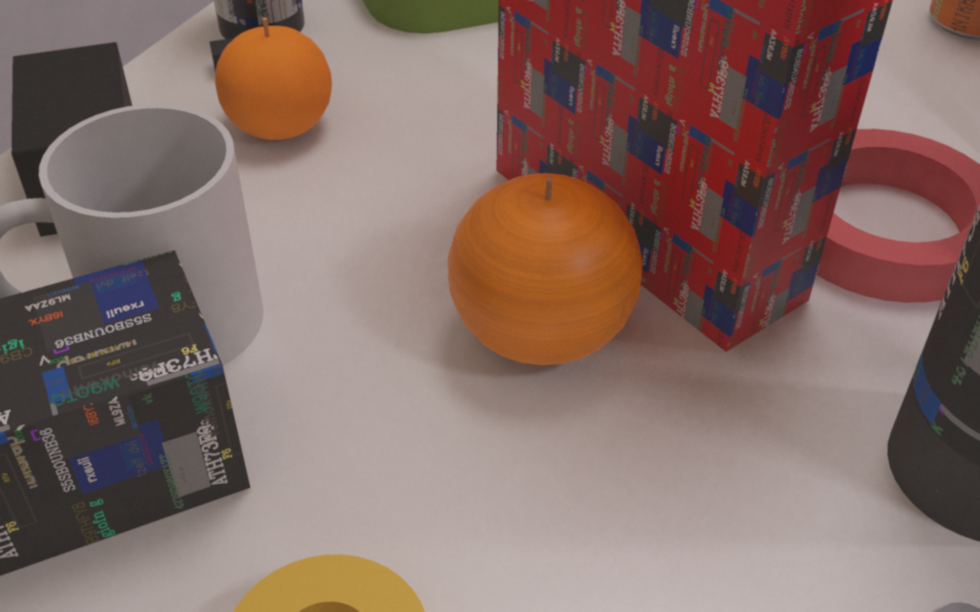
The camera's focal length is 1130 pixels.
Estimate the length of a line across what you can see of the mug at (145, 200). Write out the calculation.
Real size: about 9.5 cm
Edges: (49, 146), (254, 261)
Size in pixels = sqrt((254 - 49)^2 + (261 - 146)^2) = 235 px
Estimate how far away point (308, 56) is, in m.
0.596
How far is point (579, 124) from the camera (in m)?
0.526
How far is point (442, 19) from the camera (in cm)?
70.5
